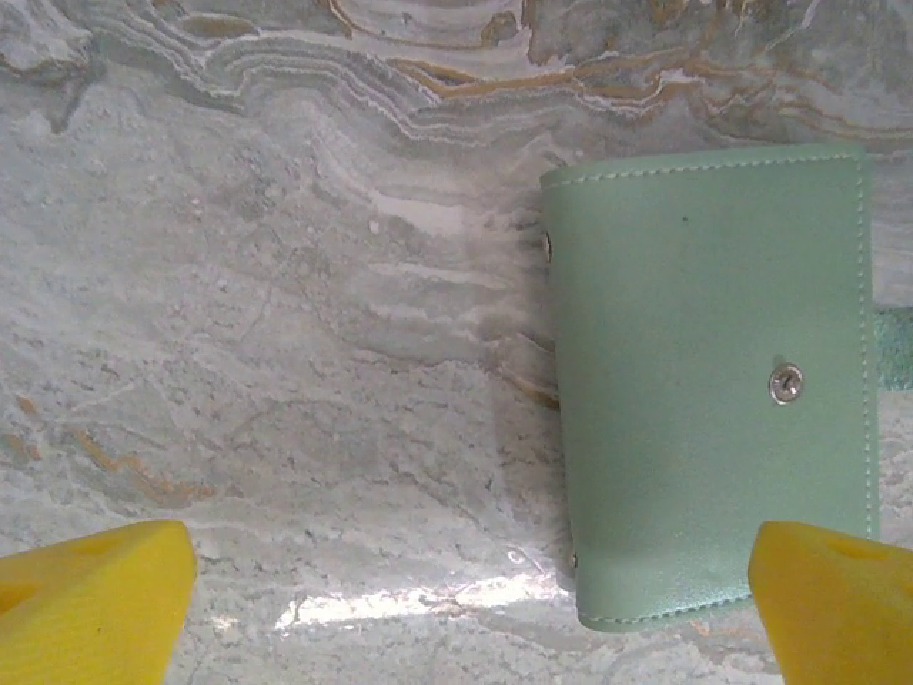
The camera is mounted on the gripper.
Width of the card holder please.
Something like 0.075 m.

What depth does the camera see the metal snap at?
That's 0.125 m.

Tell me the distance from the camera to the card holder.
I'd estimate 0.122 m.

